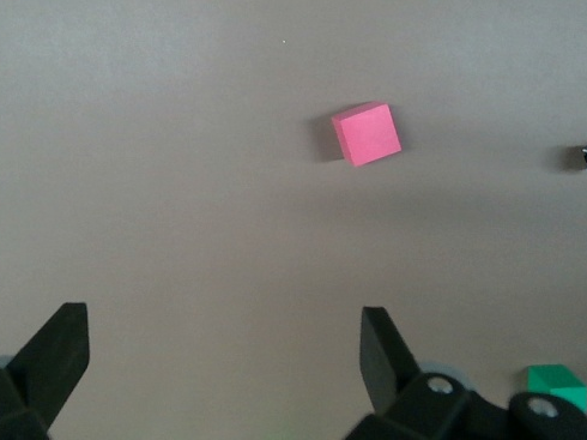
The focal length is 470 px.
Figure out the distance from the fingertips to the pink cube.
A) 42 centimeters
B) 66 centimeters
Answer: A
